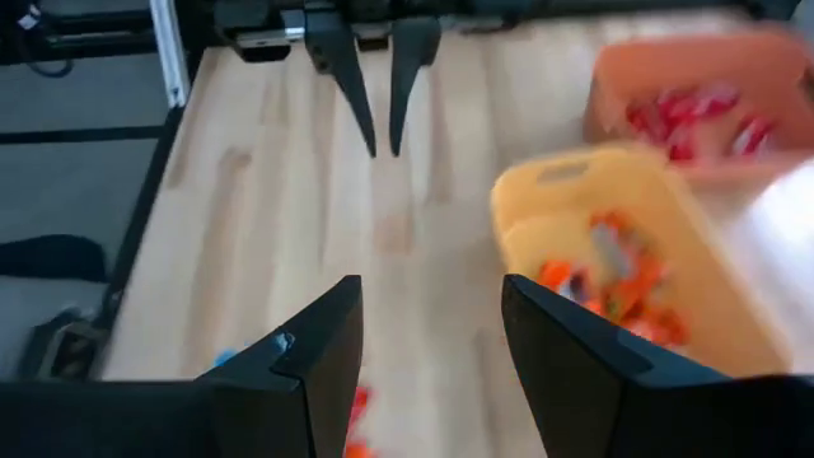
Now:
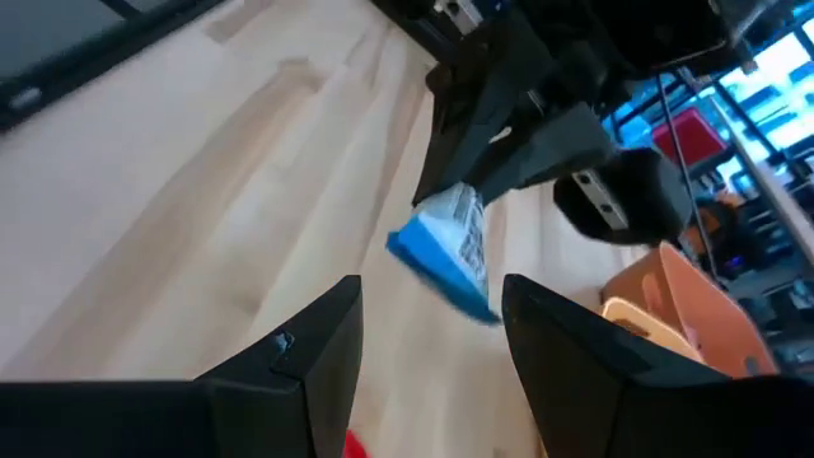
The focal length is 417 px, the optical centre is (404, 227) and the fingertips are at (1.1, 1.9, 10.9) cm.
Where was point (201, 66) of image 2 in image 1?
[175, 213]
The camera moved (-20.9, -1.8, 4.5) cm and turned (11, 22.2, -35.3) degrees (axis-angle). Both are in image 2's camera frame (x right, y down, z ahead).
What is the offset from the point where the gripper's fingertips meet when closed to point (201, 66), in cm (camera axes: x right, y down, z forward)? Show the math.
Match in image 1: (175, 213)
Lens distortion: small
Without the rotation = (175, 213) rotated by (-11, -22.2, 35.3) degrees = (-37, 66)
Shift in x = -37 - 201 = -238 px
Pixels from centre = -37 - 404 = -441 px
Depth = (focal length * move right - pixels from centre * move ahead) / shift = (417 * (-20.9) - (-441) * 4.5) / (-238) = (-8715.3 - (-1984.5)) / (-238) = -6730.8 / (-238) = 28.3 cm
Right of the camera = (x - centre x) * depth / focal length = (201 - 404) * 28.3 / 417 = -13.8 cm
Down from the camera = (y - centre y) * depth / focal length = (66 - 227) * 28.3 / 417 = -10.9 cm
From the fingertips = (right, down, depth) - fingertips = (-13.8, -10.9, 28.3) - (1.1, 1.9, 10.9) = (-14.9, -12.8, 17.4) cm
Between the fingers? no
